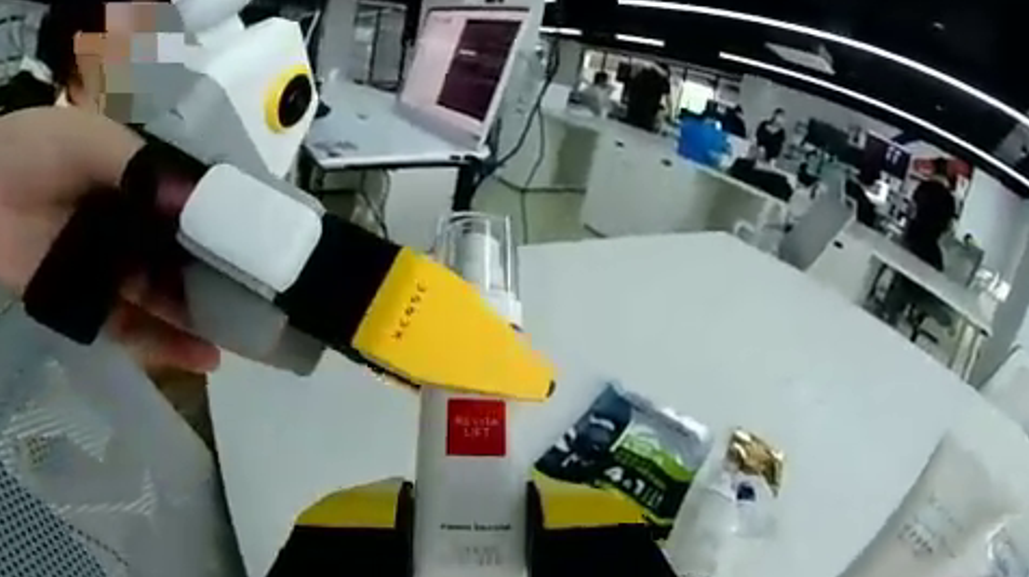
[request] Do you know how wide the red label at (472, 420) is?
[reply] 0.014 metres
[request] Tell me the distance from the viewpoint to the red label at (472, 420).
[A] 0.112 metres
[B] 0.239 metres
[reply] A
